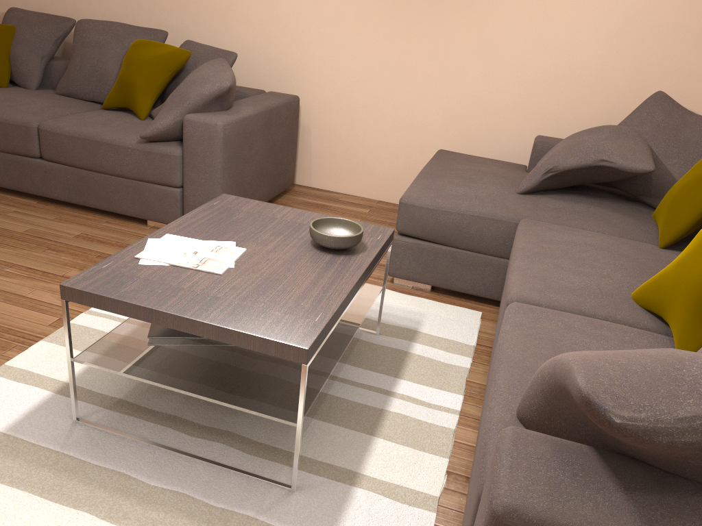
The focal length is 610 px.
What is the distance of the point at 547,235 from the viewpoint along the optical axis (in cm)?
287

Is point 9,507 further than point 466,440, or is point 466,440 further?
point 466,440

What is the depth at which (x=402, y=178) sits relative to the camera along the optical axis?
4.77 metres

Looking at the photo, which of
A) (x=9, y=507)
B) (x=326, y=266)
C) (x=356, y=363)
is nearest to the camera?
(x=9, y=507)

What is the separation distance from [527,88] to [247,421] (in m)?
3.15

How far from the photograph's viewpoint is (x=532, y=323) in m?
2.07

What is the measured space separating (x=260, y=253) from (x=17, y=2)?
439cm

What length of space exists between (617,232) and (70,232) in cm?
310

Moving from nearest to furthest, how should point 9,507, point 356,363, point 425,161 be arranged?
point 9,507 < point 356,363 < point 425,161

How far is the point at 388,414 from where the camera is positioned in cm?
241

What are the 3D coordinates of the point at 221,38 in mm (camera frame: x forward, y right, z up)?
(4786, -1023, 1767)

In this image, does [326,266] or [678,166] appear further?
[678,166]

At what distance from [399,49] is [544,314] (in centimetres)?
289

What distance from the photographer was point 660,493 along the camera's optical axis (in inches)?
43.0

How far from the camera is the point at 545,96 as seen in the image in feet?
14.0

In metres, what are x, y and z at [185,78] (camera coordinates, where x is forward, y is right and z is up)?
(3.85, -1.05, 1.17)

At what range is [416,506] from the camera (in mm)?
1997

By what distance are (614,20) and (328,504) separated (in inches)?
141

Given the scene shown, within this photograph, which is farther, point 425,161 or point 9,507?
point 425,161

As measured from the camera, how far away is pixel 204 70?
12.3 feet

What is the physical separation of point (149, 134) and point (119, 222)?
666 mm

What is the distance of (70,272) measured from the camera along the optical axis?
3.21 m

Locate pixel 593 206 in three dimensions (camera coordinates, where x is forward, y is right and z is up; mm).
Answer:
(3308, 1318, 308)
